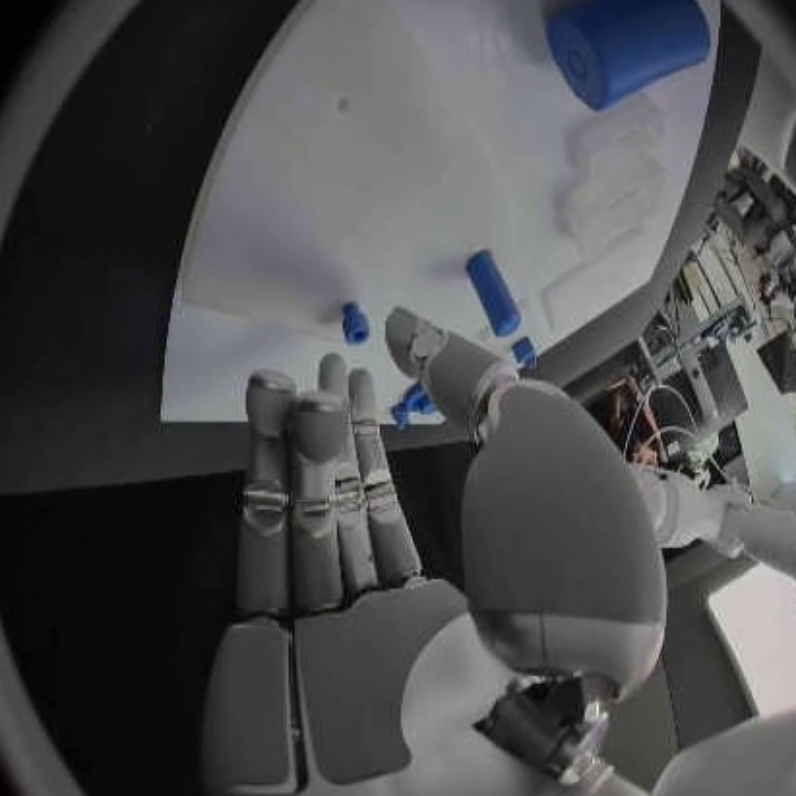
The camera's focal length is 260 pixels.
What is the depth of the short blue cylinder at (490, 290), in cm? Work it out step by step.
True size ≈ 4.1 cm
Edges: (473, 255), (511, 331)
Size in pixels = √((511 - 473)² + (331 - 255)²) = 85 px
Depth = focal length × true size / size in pixels = 260 × 4.1 / 85 = 12.5 cm
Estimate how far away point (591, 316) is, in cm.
29.9
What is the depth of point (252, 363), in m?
0.139
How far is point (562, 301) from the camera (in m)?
0.228
